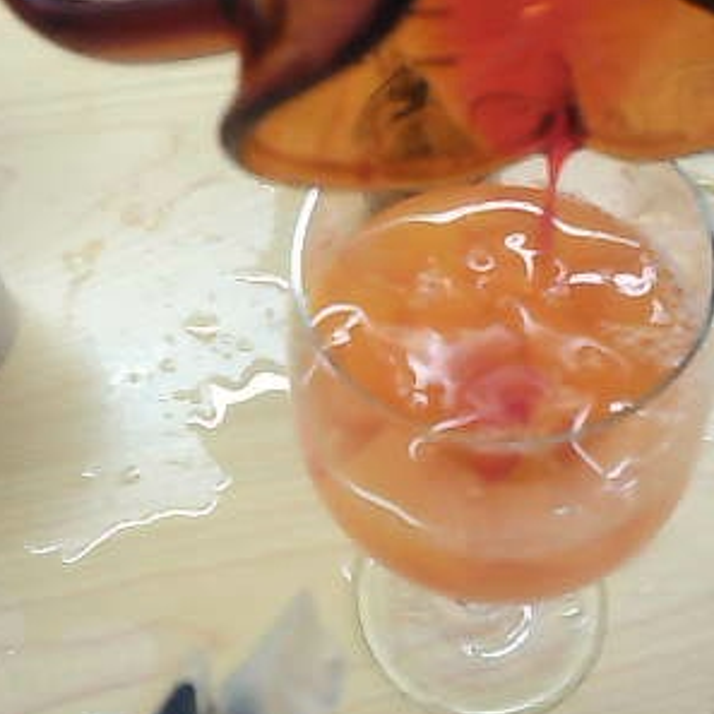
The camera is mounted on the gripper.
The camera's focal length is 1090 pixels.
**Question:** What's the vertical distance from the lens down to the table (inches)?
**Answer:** 13.5

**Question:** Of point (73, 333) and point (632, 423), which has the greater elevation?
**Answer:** point (632, 423)

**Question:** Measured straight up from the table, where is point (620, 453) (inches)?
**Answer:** 6.6

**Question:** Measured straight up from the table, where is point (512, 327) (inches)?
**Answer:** 6.6

